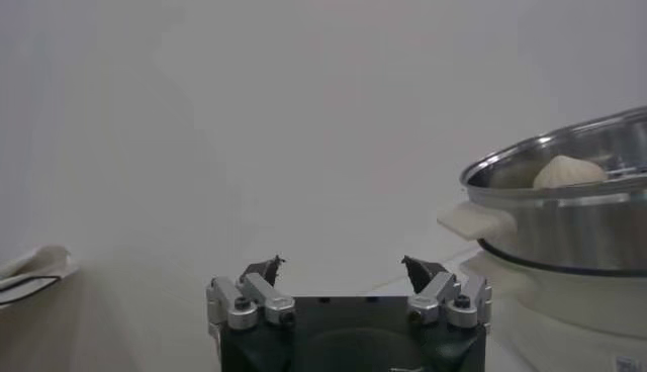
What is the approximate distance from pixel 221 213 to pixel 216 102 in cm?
20.7

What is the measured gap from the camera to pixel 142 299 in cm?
65.8

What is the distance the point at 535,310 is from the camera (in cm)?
32.5

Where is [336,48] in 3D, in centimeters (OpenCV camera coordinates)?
(2.0, -25.3, 60.3)

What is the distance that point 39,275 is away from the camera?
0.57m

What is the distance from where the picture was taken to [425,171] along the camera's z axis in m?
0.66

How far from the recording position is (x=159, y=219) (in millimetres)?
628

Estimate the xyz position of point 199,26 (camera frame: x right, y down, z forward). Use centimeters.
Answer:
(-21.9, -27.9, 57.5)

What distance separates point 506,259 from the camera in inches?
12.79

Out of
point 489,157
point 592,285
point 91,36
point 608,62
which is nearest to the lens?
point 592,285

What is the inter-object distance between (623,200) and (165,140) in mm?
630

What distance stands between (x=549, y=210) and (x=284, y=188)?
451 millimetres

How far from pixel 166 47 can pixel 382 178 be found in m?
0.46

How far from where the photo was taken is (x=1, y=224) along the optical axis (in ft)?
1.99

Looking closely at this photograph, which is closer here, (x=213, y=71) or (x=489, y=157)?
(x=489, y=157)

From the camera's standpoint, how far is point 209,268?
0.66 m

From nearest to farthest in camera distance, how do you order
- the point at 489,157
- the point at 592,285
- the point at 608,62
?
the point at 592,285, the point at 489,157, the point at 608,62

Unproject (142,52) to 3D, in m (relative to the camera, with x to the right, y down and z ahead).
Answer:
(-0.318, -0.235, 0.573)

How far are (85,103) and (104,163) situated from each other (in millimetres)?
107

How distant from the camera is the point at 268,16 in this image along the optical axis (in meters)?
0.58

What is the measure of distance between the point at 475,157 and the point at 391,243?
0.24m

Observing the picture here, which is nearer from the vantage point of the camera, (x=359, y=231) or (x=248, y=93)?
(x=248, y=93)

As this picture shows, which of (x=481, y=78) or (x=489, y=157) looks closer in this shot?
(x=489, y=157)
